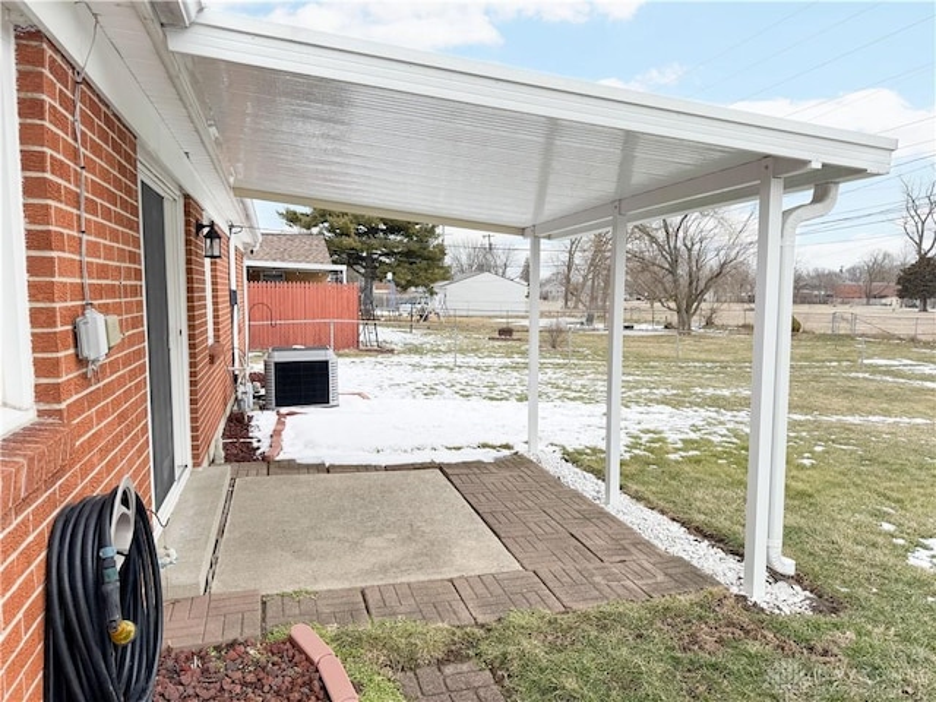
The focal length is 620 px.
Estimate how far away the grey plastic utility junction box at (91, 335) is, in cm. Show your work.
Endpoints: (88, 307), (94, 364)
Actual span ≈ 18.3 cm
Span in pixels = √((94 - 88)² + (364 - 307)²) = 57 px
Depth = focal length · actual span / span in pixels = 620 · 18.3 / 57 = 199.1 cm
